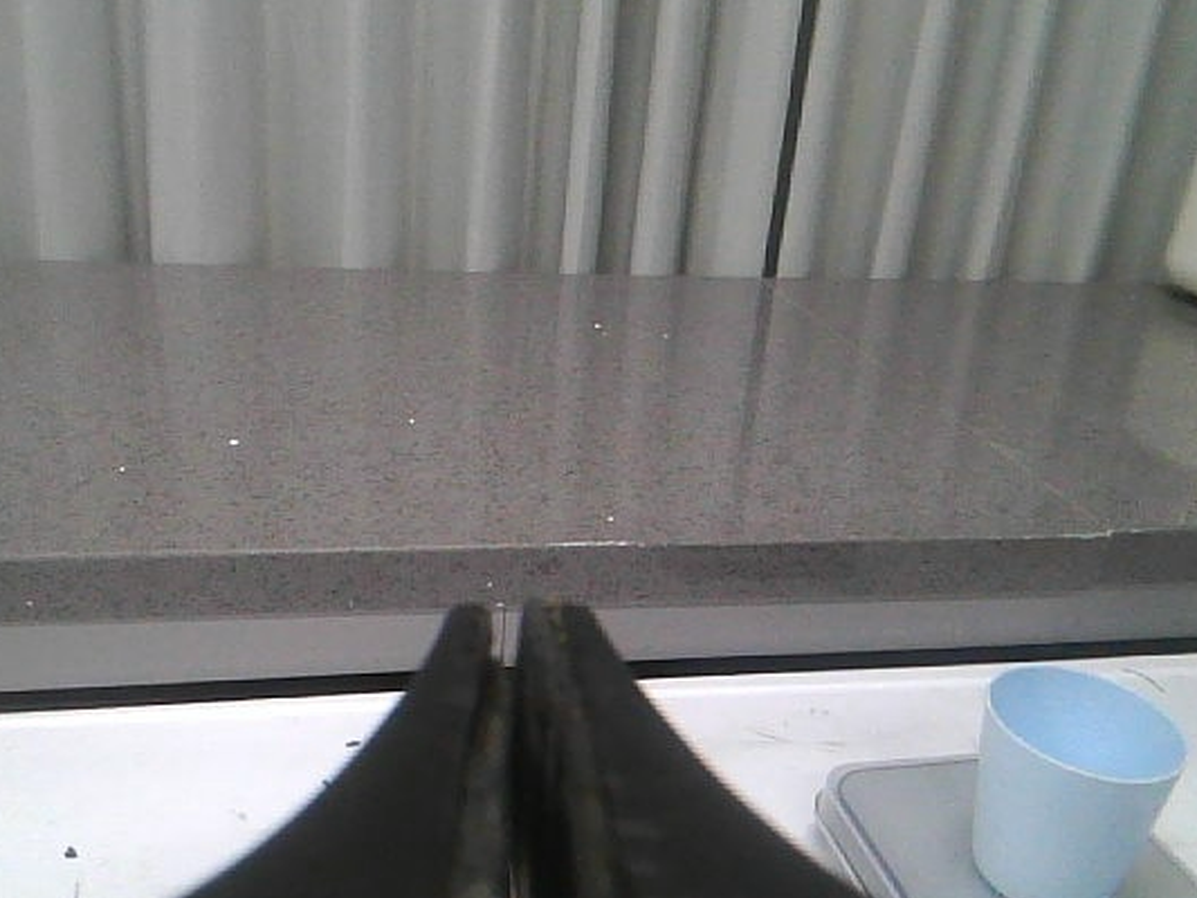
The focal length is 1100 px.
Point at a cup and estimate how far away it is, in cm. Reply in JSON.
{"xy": [1079, 847], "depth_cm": 44.1}
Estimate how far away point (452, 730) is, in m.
0.092
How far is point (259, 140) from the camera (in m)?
1.139
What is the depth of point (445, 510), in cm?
65.6
